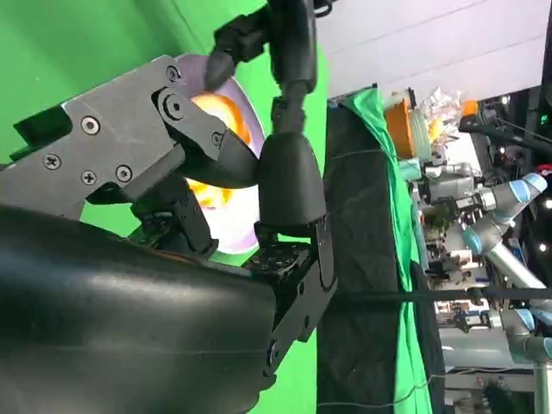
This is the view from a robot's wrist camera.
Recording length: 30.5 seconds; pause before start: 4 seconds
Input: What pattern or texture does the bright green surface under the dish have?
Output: Plain, with no printed pattern
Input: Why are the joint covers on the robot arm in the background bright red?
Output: They aren't red; the joint covers on the background robot arm are light blue.
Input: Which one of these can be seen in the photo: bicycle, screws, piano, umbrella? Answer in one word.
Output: Screws
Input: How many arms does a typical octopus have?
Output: A typical octopus has eight arms.
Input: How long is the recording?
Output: 30.5 seconds
Input: Give me the depth of the point near <227, 220>.
Output: Maybe 370 mm.
